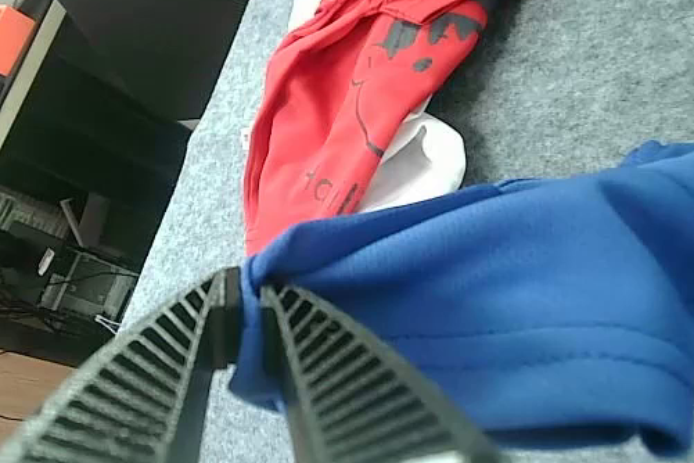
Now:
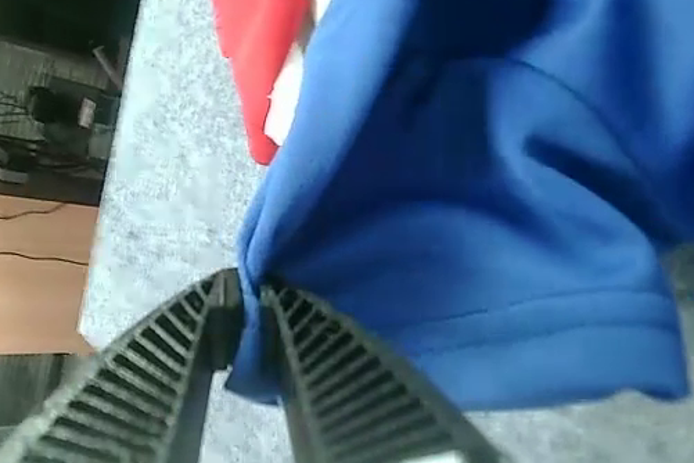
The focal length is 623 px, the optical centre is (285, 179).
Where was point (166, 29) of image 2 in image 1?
[194, 226]
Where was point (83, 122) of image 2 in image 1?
[42, 271]
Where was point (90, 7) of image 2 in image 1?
[82, 170]
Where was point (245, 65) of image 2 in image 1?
hidden
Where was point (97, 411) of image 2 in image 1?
on the gripper
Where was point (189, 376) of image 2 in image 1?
on the gripper
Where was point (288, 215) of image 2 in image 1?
hidden
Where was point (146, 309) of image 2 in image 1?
out of view
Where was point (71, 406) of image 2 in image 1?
on the gripper
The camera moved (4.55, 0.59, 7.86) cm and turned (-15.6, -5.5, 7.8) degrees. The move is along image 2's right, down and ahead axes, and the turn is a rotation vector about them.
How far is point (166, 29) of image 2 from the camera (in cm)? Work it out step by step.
In image 1: (194, 226)
Lens distortion: small
Without the rotation = (194, 226) rotated by (15.6, 5.5, -7.8) degrees = (249, 63)
Disparity in x = 249 - 166 = 83 px
Pixels from centre = 249 - 285 = -36 px
Depth = (focal length · move right - pixels from centre · move ahead) / disparity = (623 · 4.55 - (-36) · 7.86) / 83 = (2834.65 - (-282.96)) / 83 = 3117.61 / 83 = 37.6 cm
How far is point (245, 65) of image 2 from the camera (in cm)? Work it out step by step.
In image 1: hidden, so can't triangulate
Estimated depth ≈ 23.9 cm
